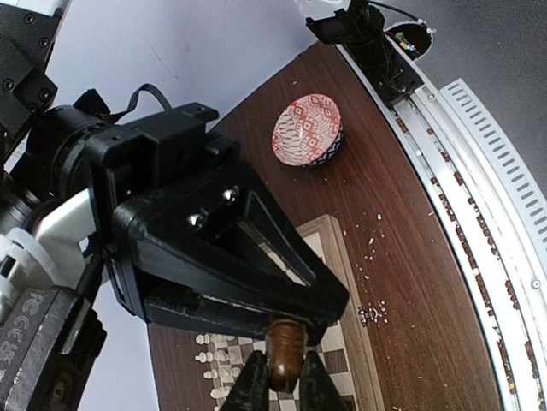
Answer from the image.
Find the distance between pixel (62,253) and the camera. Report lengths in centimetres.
Approximately 8.4 centimeters
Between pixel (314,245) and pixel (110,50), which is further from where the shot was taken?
Pixel (110,50)
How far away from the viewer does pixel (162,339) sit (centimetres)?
Approximately 59.9 centimeters
